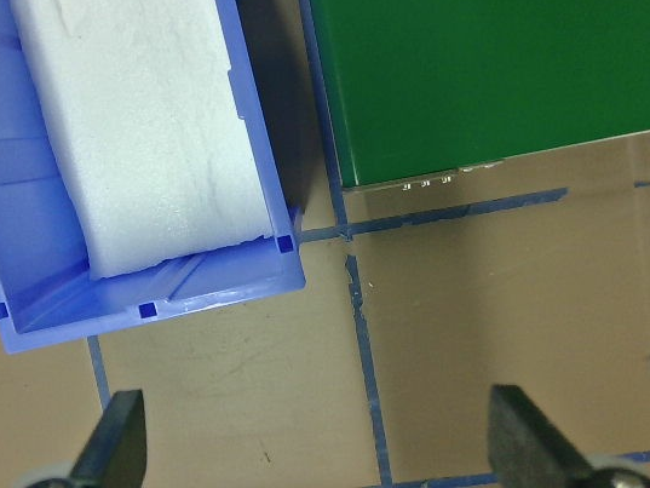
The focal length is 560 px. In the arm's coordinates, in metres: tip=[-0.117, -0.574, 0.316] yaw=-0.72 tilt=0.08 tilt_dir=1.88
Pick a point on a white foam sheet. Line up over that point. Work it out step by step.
White foam sheet: pixel (115, 12)
Where the gripper would land: (313, 240)
Gap right in the image ≈ -0.150 m
Gap up in the image ≈ 0.188 m
Image right, in the arm's axes = (cos(yaw), sin(yaw)) = (cos(-0.72), sin(-0.72)) = (0.752, -0.659)
Image up, in the arm's axes = (-sin(yaw), cos(yaw)) = (0.659, 0.752)
Move = gap right × image right + gap up × image up = -0.150 × (0.752, -0.659) + 0.188 × (0.659, 0.752) = (0.011, 0.240) m
New position = tip + move = (-0.117, -0.574) + (0.011, 0.240) = (-0.106, -0.334) m
Length of the move = √(0.011² + 0.240²) = 0.240 m
Lined up already (within 0.02 m)? 0.240 ≥ 0.02, so no
